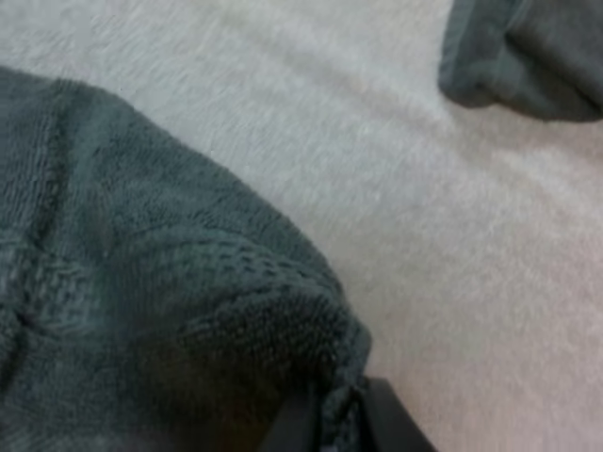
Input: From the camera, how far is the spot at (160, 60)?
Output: Estimated at 0.377 m.
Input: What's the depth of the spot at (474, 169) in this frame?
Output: I'd say 0.417 m.
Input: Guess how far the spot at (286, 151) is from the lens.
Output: About 0.388 m from the camera.
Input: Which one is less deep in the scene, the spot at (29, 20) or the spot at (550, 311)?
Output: The spot at (29, 20) is the nearer one.
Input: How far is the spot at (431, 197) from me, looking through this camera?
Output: Estimated at 0.407 m.
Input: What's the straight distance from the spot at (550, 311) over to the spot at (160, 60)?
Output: I get 0.323 m.
